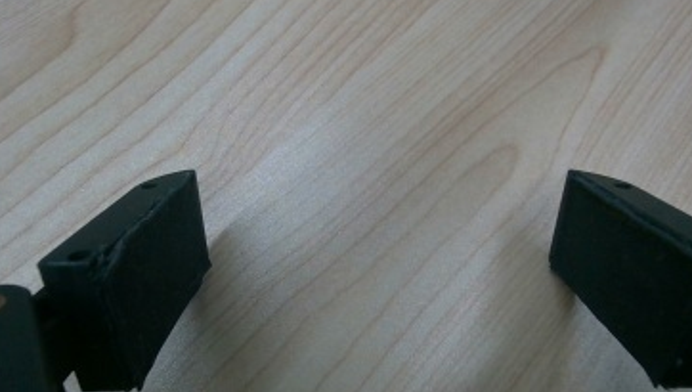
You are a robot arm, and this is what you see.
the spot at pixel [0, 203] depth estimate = 10.7cm.
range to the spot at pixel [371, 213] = 10.6cm.
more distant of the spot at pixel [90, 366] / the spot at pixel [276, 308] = The spot at pixel [276, 308].
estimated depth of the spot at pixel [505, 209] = 10.6cm.
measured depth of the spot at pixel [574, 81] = 12.3cm.
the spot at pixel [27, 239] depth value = 10.4cm.
